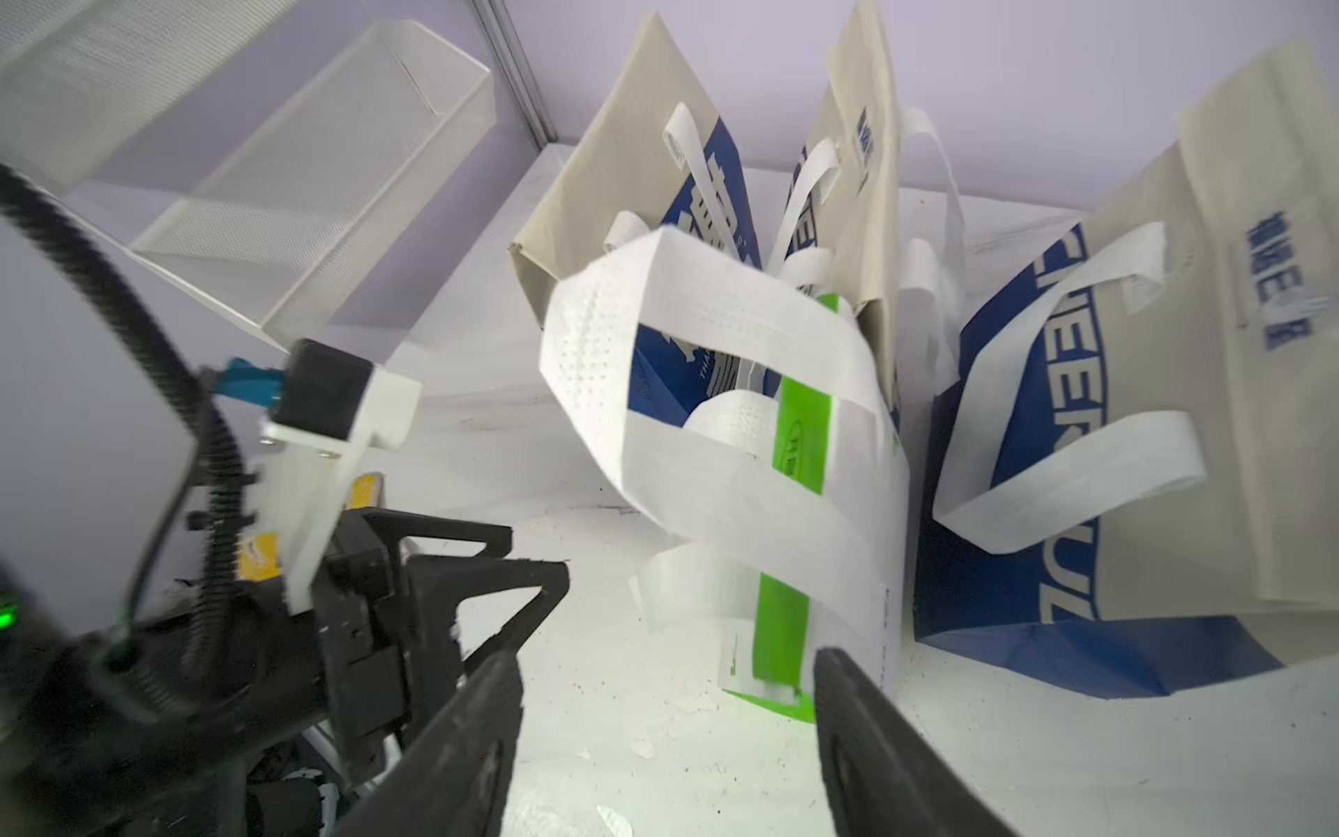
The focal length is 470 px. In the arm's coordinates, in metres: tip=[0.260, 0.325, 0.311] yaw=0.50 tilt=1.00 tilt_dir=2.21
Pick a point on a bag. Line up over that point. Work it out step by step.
Bag: at (1127, 565)
Spot straight below the gripper: (749, 694)
Error right in the image ≈ 0.148 m
Error up in the image ≈ 0.035 m
Image right, in the arm's axes = (cos(yaw), sin(yaw)) = (cos(0.50), sin(0.50)) = (0.878, 0.479)
Image up, in the arm's axes = (-sin(yaw), cos(yaw)) = (-0.479, 0.878)
Move = error right × image right + error up × image up = 0.148 × (0.878, 0.479) + 0.035 × (-0.479, 0.878) = (0.113, 0.102) m
New position = tip + move = (0.260, 0.325) + (0.113, 0.102) = (0.373, 0.427) m
Distance to move = √(0.113² + 0.102²) = 0.152 m
Lined up already (within 0.02 m)? 0.152 ≥ 0.02, so no
